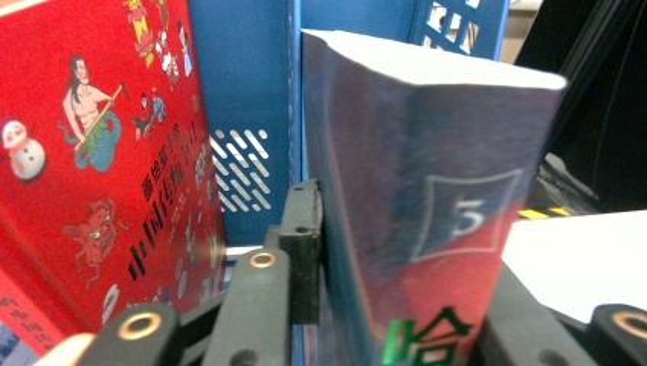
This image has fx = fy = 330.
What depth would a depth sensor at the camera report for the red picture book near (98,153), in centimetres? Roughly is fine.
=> Approx. 10 centimetres.
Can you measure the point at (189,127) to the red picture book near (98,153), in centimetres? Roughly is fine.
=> Approx. 10 centimetres.
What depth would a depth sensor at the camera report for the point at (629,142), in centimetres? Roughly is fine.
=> Approx. 109 centimetres.
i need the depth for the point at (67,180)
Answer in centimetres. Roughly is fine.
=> Approx. 9 centimetres.
